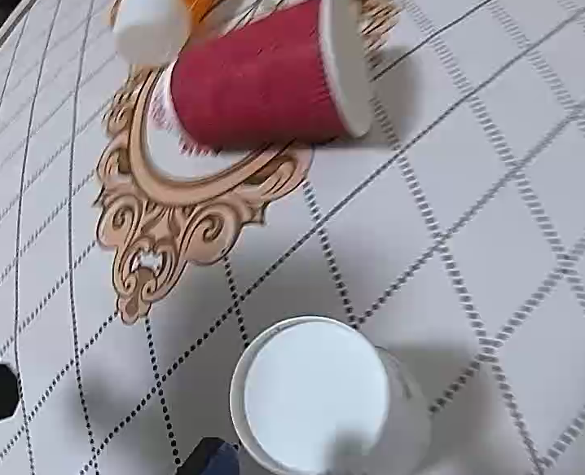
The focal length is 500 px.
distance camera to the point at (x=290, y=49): 247mm.
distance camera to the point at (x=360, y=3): 366mm.
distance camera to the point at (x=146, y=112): 376mm.
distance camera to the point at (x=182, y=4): 359mm.
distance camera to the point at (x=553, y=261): 235mm.
